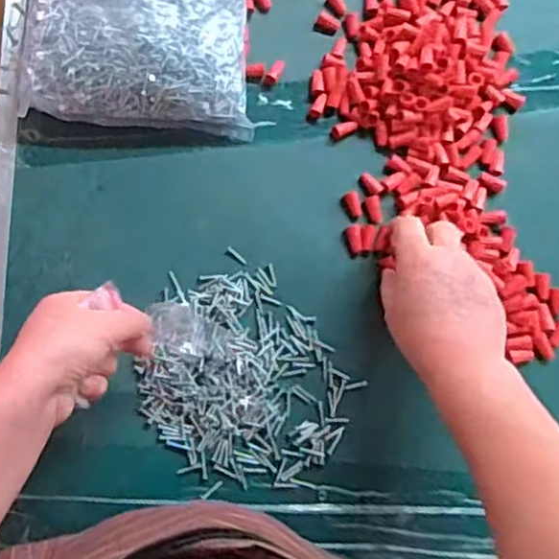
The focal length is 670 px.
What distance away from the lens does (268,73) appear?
61.0 centimetres

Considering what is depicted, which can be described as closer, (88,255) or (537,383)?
(88,255)

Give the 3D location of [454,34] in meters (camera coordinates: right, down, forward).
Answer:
(0.158, -0.231, 0.642)

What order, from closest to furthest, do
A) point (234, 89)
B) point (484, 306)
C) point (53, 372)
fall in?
point (53, 372)
point (484, 306)
point (234, 89)

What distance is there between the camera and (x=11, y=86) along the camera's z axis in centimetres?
56.1

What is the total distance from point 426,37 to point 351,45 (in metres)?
0.065

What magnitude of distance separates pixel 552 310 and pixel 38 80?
1.571 feet

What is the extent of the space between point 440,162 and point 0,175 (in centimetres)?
39.1

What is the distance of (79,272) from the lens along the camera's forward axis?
21.92 inches

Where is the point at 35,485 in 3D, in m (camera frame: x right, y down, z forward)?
(-0.192, 0.160, 0.525)

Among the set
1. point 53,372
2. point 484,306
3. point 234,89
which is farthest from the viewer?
point 234,89

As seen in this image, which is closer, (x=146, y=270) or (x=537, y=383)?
(x=146, y=270)

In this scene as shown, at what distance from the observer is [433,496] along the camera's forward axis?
58.9 centimetres

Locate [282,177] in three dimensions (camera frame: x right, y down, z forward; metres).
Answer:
(0.000, -0.093, 0.606)

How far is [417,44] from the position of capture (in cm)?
61.9

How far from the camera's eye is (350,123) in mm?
614

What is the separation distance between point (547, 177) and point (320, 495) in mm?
343

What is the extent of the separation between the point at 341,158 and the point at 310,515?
298mm

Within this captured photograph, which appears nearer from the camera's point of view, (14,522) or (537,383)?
(14,522)

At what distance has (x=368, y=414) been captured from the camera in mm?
588

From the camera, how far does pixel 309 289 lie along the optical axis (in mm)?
594

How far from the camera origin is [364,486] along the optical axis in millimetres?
582

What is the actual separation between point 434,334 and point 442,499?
0.154 m
